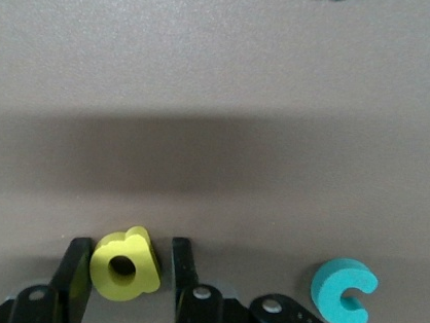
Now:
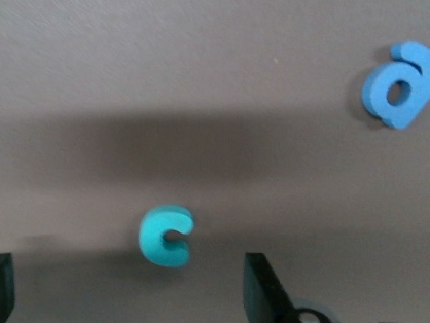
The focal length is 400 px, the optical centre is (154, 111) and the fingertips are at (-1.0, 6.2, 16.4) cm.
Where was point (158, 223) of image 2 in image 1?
[340, 280]
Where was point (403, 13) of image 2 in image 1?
out of view
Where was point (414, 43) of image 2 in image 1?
out of view
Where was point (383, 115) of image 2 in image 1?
out of view
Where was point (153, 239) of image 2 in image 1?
[332, 296]
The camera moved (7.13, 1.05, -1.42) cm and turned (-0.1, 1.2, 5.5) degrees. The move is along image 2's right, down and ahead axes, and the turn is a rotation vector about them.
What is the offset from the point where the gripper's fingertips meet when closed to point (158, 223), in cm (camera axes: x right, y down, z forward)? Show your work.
In image 1: (340, 280)
Lens distortion: small
Corrected for the turn = (340, 280) rotated by (0.1, -1.2, -5.5) degrees = (345, 260)
Parallax in x = 345 - 158 = 187 px
Pixels from centre = 345 - 154 = 191 px
Depth = (focal length × move right - pixels from centre × move ahead) / parallax = (400 × 7.13 - 191 × (-1.42)) / 187 = (2852 - (-271.22)) / 187 = 3123.22 / 187 = 16.7 cm
Right of the camera = (x - centre x) × depth / focal length = (158 - 154) × 16.7 / 400 = 0.2 cm
Down from the camera = (y - centre y) × depth / focal length = (223 - 111) × 16.7 / 400 = 4.7 cm
Offset = (right, down, depth) - fingertips = (0.2, 4.7, 16.7) - (-1.0, 6.2, 16.4) = (1.2, -1.5, 0.3) cm
Would closing now pinch that exact spot? maybe
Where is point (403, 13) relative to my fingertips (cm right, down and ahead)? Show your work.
In image 1: out of view, so can't triangulate
Estimated depth ≈ 16.5 cm
Right of the camera = (x - centre x) × depth / focal length = (403 - 154) × 16.5 / 400 = 10.3 cm
Down from the camera = (y - centre y) × depth / focal length = (13 - 111) × 16.5 / 400 = -4.0 cm
Offset = (right, down, depth) - fingertips = (10.3, -4.0, 16.5) - (-1.0, 6.2, 16.4) = (11.3, -10.2, 0.1) cm
Would closing now pinch that exact spot? no
